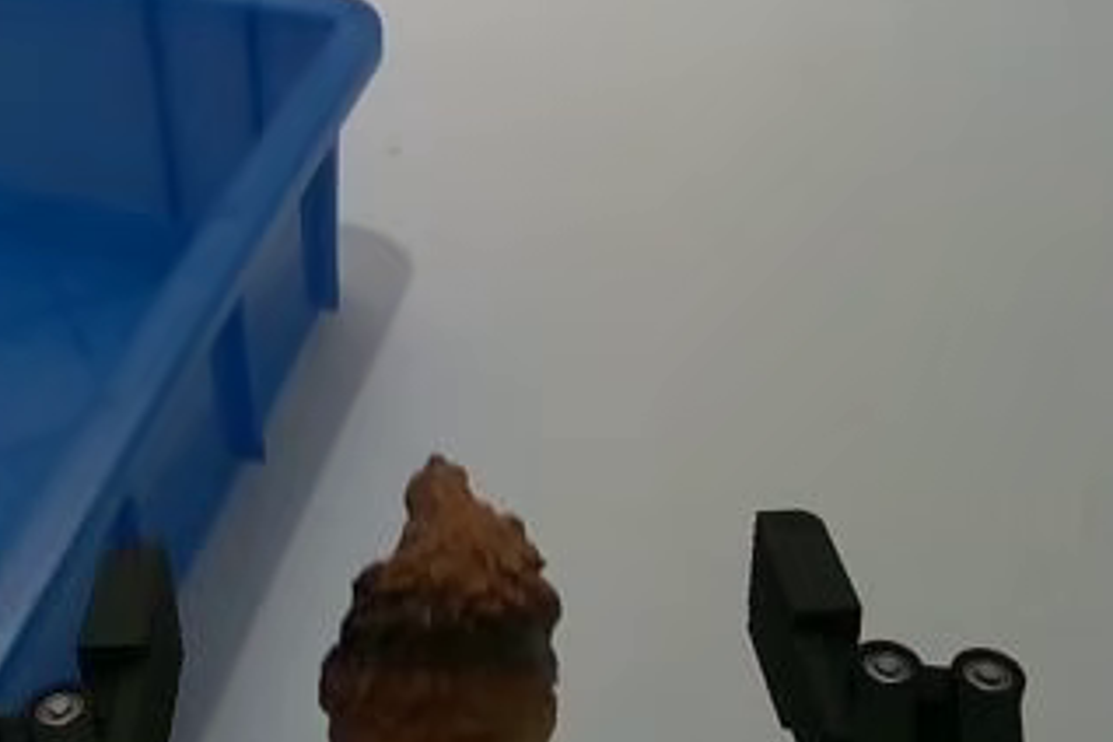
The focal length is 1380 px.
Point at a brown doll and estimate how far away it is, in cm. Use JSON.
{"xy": [442, 659], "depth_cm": 18.6}
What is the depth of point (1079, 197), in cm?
36.3
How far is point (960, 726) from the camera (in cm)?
14.4
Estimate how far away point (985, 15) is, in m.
0.427
